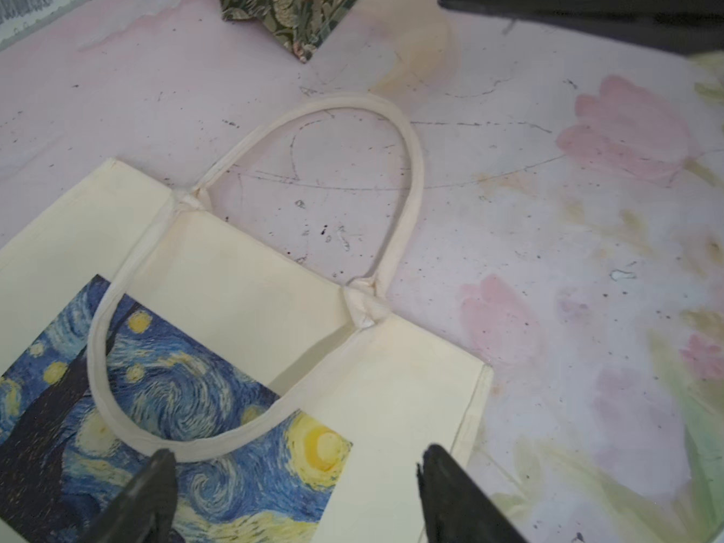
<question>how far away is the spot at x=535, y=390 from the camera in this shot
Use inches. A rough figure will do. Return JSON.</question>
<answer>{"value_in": 11}</answer>
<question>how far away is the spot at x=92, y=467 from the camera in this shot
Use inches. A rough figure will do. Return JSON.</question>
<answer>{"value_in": 8}</answer>
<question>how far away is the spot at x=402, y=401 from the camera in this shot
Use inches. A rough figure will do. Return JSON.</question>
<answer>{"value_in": 10}</answer>
